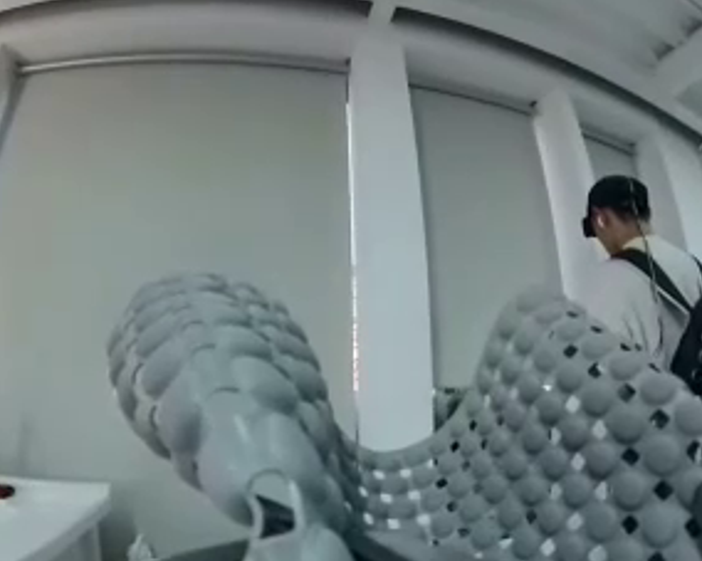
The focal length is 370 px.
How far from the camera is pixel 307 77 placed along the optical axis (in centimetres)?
161.1

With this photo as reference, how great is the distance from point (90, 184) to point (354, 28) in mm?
1251

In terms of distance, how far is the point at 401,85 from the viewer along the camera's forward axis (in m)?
1.558

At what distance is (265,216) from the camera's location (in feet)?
4.499

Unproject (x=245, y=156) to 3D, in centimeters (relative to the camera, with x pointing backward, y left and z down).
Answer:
(-142.0, 40.1, -49.0)

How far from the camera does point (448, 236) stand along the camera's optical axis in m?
1.552

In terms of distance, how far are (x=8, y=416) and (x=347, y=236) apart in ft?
4.579

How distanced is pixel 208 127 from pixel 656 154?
99.62 inches

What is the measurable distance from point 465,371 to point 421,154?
95.1 cm

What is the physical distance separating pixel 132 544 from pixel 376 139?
171.0 centimetres

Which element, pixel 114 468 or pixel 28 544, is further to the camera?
pixel 114 468

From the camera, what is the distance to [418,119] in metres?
1.698

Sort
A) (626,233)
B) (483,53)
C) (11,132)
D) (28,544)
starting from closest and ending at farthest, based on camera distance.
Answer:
(28,544)
(626,233)
(11,132)
(483,53)

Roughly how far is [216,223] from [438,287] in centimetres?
87.8

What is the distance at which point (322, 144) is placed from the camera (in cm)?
152.5

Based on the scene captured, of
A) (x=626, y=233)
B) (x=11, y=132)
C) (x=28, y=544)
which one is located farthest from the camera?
(x=11, y=132)

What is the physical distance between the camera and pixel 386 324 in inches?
48.29

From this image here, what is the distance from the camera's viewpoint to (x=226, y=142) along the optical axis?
1.417 meters

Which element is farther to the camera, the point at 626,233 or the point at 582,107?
the point at 582,107

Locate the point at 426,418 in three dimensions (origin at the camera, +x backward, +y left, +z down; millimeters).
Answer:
(-1162, -254, 452)

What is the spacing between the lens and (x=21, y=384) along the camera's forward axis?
973 millimetres

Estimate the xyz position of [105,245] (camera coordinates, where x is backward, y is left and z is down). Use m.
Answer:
(-1.186, 0.866, -0.150)

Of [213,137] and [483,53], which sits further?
[483,53]
